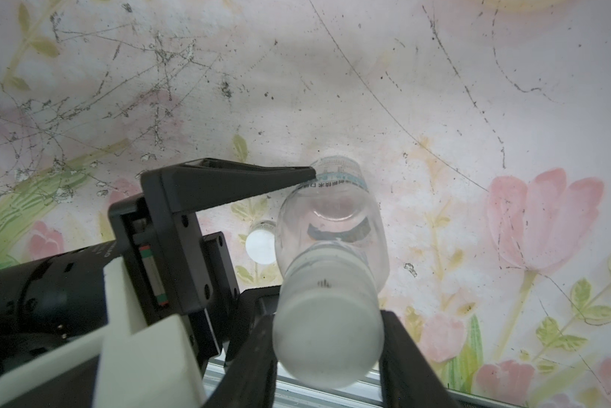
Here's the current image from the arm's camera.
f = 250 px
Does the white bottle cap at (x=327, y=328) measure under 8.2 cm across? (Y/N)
Y

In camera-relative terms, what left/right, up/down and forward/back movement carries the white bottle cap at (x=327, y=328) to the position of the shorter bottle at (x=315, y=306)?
0.4 cm to the left, 0.7 cm up, 0.1 cm back

